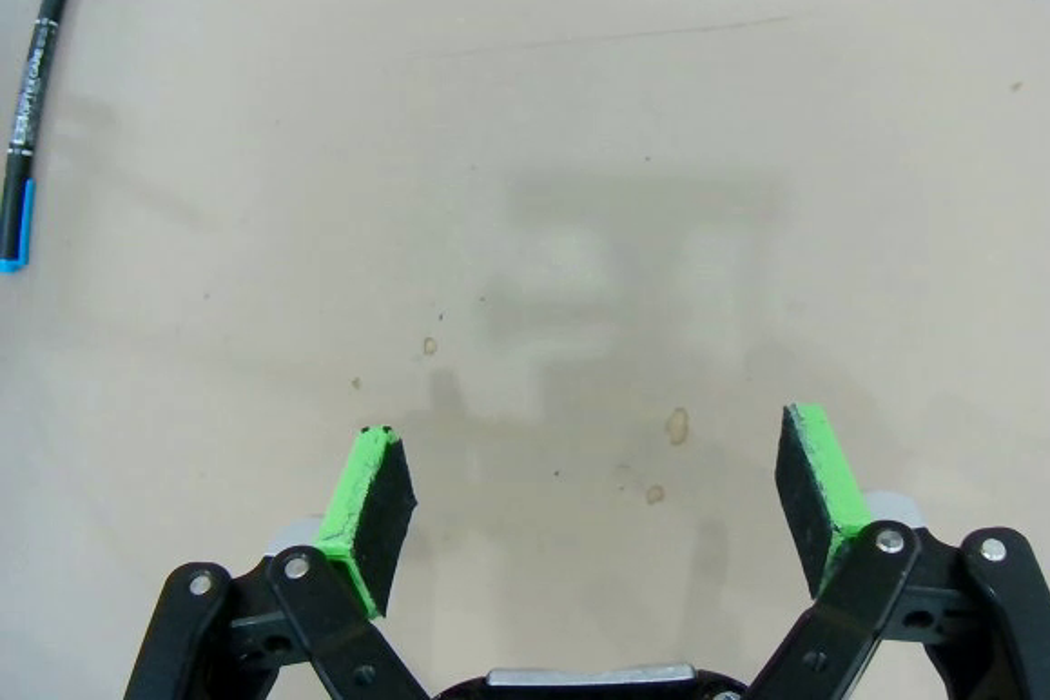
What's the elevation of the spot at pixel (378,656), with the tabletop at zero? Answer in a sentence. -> It's 4.8 inches up.
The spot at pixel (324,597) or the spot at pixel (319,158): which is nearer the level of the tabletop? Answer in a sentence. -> It's the spot at pixel (319,158).
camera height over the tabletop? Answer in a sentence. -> It's 7.5 inches up.
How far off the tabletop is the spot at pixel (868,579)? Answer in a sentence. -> Its height is 4.4 inches.
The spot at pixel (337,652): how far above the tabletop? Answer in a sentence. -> It's 4.8 inches up.
